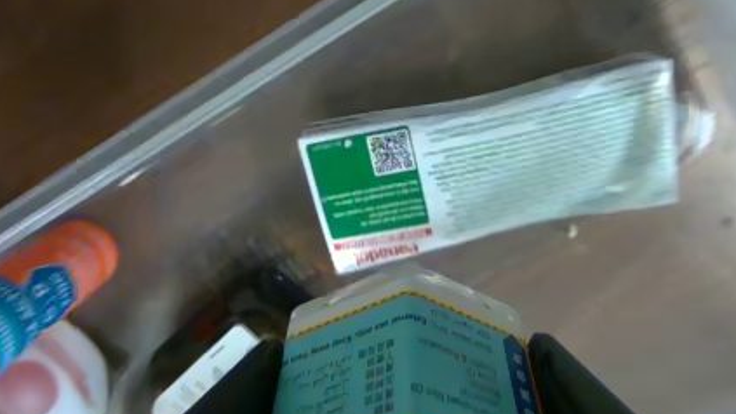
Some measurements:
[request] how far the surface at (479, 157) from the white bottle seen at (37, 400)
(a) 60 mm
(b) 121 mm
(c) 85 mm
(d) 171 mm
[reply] d
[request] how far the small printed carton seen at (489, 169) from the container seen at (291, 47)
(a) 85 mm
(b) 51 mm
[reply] a
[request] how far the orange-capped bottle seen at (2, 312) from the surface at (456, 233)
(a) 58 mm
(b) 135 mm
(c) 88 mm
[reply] b
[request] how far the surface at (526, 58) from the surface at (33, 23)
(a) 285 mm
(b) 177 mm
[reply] b
